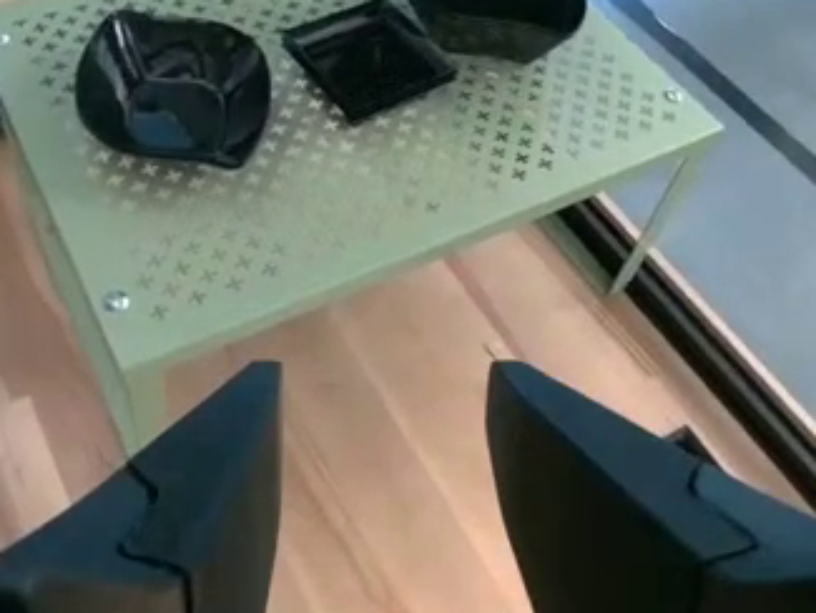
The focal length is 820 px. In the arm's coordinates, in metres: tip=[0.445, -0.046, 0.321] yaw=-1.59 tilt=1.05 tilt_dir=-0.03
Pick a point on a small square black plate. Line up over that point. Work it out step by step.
Small square black plate: pixel (367, 59)
Where the gripper would land: below the image
Gap right in the image ~ 0.016 m
Gap up in the image ~ 0.272 m
Image right, in the arm's axes = (cos(yaw), sin(yaw)) = (cos(-1.59), sin(-1.59)) = (-0.019, -1.000)
Image up, in the arm's axes = (-sin(yaw), cos(yaw)) = (1.000, -0.019)
Move = gap right * image right + gap up * image up = 0.016 * (-0.019, -1.000) + 0.272 * (1.000, -0.019) = (0.272, -0.021) m
Goal = tip + move = (0.445, -0.046) + (0.272, -0.021) = (0.717, -0.067) m
Length of the move = sqrt(0.272**2 + (-0.021)**2) = 0.273 m
Lined up to begin with (within 0.02 m)? 0.273 >= 0.02, so no
